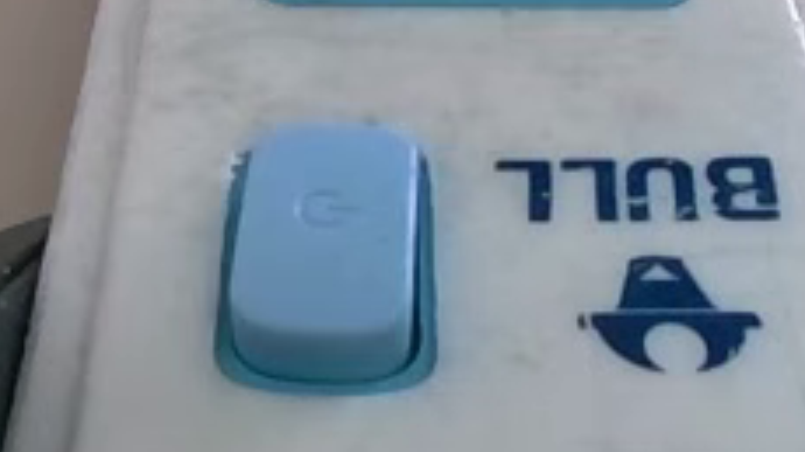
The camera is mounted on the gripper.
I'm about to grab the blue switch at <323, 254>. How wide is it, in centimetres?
1.2 centimetres
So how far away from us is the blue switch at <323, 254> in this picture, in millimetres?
79 millimetres
